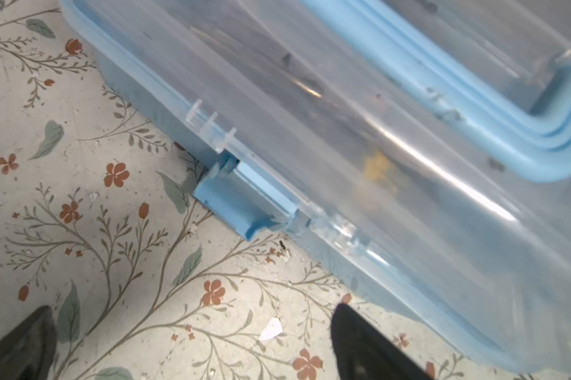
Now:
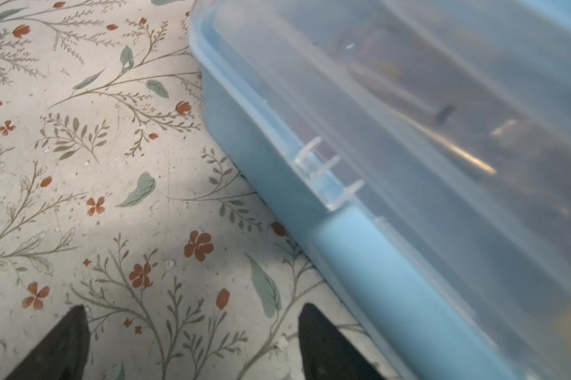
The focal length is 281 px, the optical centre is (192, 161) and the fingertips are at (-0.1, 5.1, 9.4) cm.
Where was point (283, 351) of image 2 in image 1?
[195, 233]
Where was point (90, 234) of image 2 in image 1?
[11, 190]
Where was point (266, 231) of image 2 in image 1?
[171, 149]
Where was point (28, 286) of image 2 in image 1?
out of view
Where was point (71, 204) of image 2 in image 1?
out of view
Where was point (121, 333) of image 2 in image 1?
[64, 260]
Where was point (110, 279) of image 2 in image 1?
[43, 223]
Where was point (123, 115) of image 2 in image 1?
[9, 65]
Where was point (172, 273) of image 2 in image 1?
[97, 203]
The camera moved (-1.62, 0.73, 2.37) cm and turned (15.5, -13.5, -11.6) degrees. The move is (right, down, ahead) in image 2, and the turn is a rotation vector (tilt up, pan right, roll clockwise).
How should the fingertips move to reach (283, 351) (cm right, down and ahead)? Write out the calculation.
Same point in image 1: (195, 233)
Lens distortion: small
Without the rotation = (195, 233) rotated by (-15.5, 13.5, 11.6) degrees = (242, 332)
Shift in x = 242 − 283 = -41 px
Pixels from centre = 242 − 192 = 50 px
Depth = (focal length × move right − pixels from centre × move ahead) / shift = (281 × (-1.62) − 50 × 2.37) / (-41) = (-455.22 − 118.5) / (-41) = -573.72 / (-41) = 14.0 cm
Right of the camera ≈ 4.6 cm
Down from the camera ≈ 8.9 cm
From the fingertips = (right, down, depth) − fingertips = (4.6, 8.9, 14.0) − (-0.1, 5.1, 9.4) = (4.7, 3.8, 4.6) cm
Would closing now pinch that exact spot? no
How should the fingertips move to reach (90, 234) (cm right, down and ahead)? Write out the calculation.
Same point in image 1: (11, 190)
Lens distortion: small, but non-square pixels can throw off triangulation
Depth by eye ≈ 16.8 cm
Right of the camera ≈ -6.1 cm
Down from the camera ≈ 4.1 cm
From the fingertips = (right, down, depth) − fingertips = (-6.1, 4.1, 16.8) − (-0.1, 5.1, 9.4) = (-6.0, -1.0, 7.4) cm
Would closing now pinch that exact spot? no
